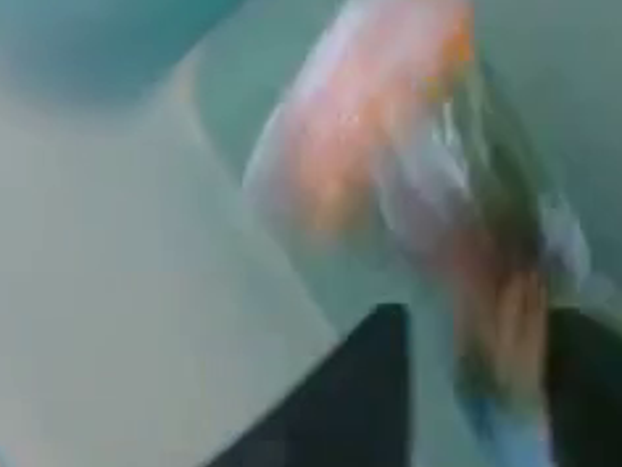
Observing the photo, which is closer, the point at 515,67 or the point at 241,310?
the point at 515,67

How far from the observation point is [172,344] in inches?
7.09

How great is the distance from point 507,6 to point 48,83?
9.8cm

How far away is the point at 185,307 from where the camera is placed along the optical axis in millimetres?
177

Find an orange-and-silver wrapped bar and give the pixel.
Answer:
(425, 175)

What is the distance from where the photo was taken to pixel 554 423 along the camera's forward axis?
0.104 meters

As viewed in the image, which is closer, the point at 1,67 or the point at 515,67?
the point at 515,67

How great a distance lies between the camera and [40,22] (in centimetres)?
17.7

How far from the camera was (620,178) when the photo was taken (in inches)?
4.98

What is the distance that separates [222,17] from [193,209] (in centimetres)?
3.8

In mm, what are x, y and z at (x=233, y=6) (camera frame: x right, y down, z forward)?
(-14, -42, 156)

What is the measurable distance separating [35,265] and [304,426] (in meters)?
0.135

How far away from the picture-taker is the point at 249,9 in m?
0.154

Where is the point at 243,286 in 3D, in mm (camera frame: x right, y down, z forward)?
(-12, 10, 169)

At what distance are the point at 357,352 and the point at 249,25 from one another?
0.284ft

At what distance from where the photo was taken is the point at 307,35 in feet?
0.488

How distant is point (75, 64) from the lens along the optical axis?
0.577 ft
